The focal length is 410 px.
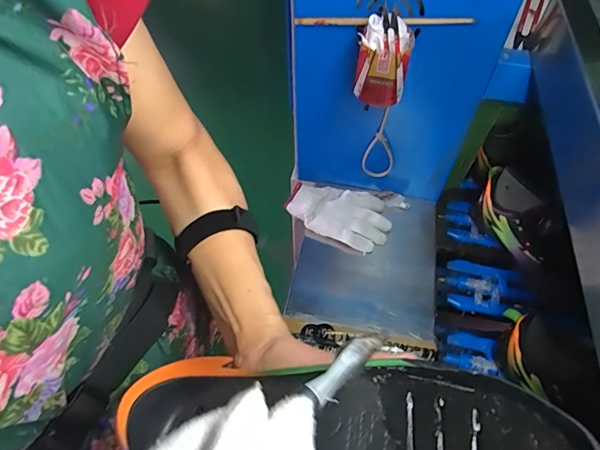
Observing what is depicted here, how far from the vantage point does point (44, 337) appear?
0.700 ft

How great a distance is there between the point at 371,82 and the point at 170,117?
283mm

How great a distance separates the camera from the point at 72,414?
0.30 m

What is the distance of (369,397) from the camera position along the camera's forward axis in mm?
251

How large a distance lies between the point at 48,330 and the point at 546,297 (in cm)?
69.1

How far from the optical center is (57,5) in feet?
0.60

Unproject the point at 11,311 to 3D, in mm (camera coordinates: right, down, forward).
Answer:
(-127, 38, 192)

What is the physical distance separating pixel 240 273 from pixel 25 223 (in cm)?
17.7

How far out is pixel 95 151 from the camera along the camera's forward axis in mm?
220

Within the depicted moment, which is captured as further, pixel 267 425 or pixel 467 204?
pixel 467 204

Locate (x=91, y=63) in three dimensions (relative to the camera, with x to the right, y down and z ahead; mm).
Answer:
(-108, -85, 220)

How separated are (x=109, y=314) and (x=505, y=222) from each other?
0.64 m

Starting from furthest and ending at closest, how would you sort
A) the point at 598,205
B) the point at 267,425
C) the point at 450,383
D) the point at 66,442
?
the point at 598,205 → the point at 66,442 → the point at 450,383 → the point at 267,425

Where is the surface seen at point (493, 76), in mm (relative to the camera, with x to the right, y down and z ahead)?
(273, -209, 551)

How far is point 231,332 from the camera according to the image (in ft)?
1.08

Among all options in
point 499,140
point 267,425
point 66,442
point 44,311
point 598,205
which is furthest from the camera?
point 499,140

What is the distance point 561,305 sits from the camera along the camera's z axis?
63.5cm

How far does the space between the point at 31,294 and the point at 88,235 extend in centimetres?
3.8

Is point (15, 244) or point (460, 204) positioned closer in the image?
point (15, 244)

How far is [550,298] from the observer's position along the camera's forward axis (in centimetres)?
64.7

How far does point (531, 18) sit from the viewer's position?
0.51 metres

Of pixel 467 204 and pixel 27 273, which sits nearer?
pixel 27 273

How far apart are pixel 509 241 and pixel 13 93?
0.72 m
